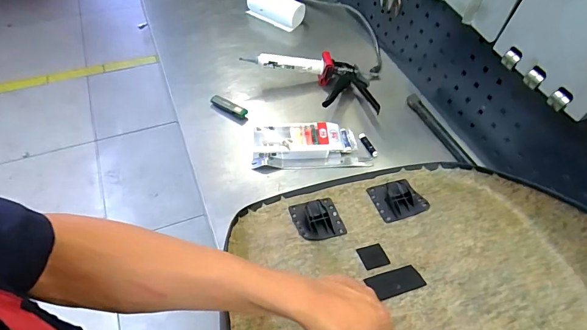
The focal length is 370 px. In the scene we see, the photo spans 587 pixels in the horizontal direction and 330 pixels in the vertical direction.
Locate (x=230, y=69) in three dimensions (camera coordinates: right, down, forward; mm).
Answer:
(-144, -217, 836)

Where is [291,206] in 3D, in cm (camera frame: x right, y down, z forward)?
(-0.3, 7.1, 62.5)

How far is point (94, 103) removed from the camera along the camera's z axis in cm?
174.4

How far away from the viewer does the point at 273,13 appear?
917 mm

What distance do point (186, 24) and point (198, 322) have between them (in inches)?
37.70

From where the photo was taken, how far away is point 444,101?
0.749 metres

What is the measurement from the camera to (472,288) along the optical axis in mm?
506

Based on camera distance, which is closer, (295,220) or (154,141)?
(295,220)

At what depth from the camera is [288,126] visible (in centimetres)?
71.7

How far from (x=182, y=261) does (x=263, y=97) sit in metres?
0.530

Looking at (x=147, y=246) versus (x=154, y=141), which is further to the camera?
(x=154, y=141)

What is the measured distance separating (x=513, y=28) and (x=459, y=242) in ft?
1.029

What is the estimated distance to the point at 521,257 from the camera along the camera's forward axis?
0.531 m

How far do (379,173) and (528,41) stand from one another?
0.988ft

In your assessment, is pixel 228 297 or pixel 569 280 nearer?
pixel 228 297

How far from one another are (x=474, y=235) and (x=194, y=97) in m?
0.586

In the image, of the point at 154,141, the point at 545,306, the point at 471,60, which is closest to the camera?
the point at 545,306

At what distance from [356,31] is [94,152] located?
135.7 cm

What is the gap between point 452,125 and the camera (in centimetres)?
75.1

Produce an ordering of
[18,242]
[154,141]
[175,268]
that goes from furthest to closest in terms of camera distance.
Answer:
[154,141] → [175,268] → [18,242]

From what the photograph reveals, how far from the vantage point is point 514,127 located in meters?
0.614

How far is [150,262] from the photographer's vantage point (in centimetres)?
31.4

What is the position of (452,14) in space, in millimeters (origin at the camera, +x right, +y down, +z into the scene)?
(285, -271, 660)
